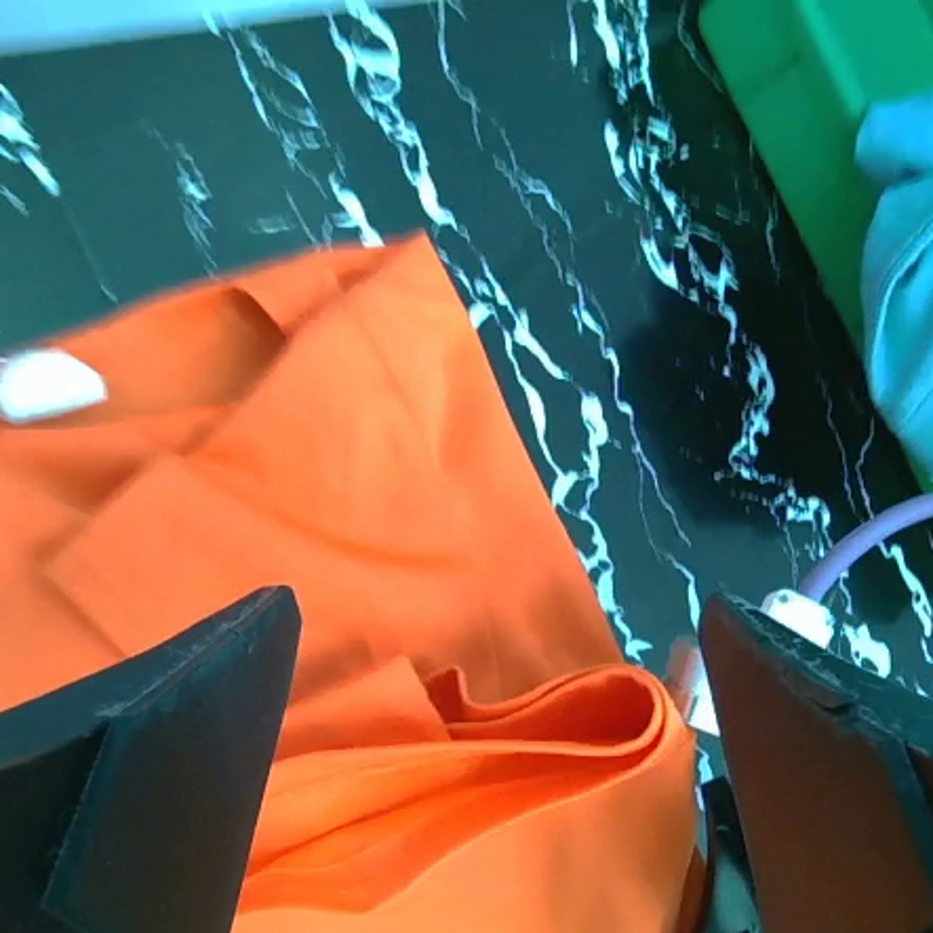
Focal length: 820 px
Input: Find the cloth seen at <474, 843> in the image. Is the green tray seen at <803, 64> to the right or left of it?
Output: Right
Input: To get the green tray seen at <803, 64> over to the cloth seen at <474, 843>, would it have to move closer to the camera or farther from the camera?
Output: Closer
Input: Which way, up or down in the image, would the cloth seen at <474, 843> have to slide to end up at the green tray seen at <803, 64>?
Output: Up
